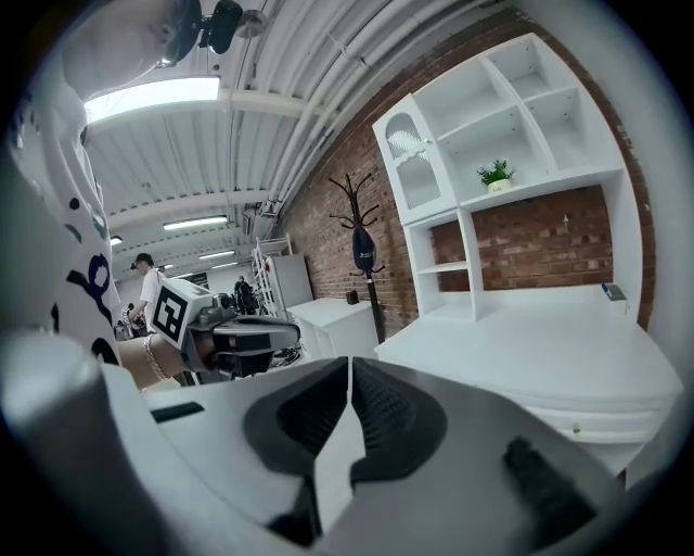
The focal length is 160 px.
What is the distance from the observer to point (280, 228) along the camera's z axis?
3.697 metres

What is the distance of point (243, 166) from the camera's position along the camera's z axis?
76.86 inches

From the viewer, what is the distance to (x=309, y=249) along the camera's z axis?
8.369 ft

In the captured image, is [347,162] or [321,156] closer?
[347,162]

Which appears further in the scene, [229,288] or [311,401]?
[229,288]

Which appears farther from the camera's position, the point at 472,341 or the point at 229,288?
the point at 229,288

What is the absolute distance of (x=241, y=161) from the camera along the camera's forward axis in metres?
1.827

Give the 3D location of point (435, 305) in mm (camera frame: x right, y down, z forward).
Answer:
(516, 175, 907)

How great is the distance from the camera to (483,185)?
0.621 metres

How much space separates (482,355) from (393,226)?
1.053 meters

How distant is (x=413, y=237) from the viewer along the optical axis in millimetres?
823

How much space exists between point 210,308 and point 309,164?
2329mm

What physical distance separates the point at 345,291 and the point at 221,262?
4.595 meters

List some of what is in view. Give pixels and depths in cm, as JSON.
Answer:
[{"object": "arched pane", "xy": [410, 143], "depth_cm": 64.7}]

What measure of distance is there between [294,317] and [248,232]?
3279 millimetres

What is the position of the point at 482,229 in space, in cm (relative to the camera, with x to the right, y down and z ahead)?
(73.5, -26.0, 74.2)

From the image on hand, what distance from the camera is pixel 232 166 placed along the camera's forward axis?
1832mm

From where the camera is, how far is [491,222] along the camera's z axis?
27.17 inches
